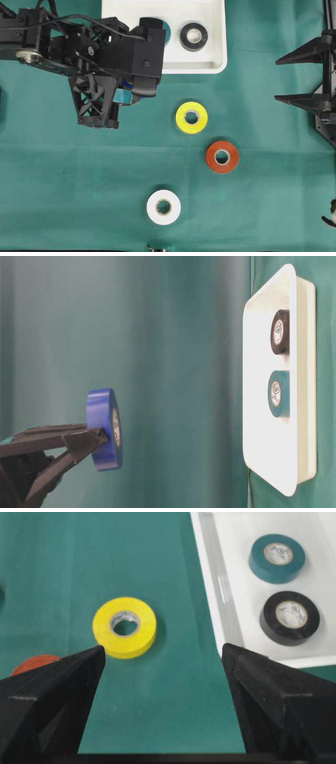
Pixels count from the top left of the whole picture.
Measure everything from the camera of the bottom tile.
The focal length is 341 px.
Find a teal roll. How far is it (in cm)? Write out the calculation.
Location: (277, 557)
Edge pixels: (251, 549), (300, 568)
Size in the image = √((300 - 251)² + (568 - 549)²) = 53 px
Actual size ≈ 6.6 cm
Distance = focal length × actual size / size in the image = 341 × 6.6 / 53 = 42.5 cm
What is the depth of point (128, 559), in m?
0.45
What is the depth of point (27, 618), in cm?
41.1
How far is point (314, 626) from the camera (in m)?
0.39
